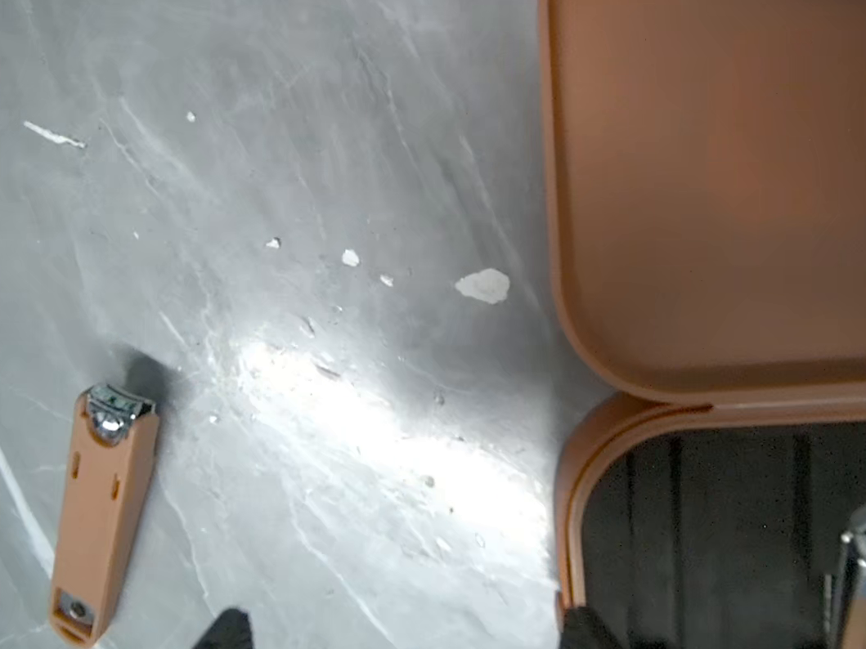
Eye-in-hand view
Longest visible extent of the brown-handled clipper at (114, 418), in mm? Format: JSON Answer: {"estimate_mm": 82}
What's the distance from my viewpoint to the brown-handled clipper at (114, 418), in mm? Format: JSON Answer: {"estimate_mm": 155}
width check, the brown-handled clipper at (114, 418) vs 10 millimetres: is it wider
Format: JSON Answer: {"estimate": true}
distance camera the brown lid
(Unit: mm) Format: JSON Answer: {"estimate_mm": 110}
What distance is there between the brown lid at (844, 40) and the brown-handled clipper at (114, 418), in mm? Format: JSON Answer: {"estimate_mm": 190}
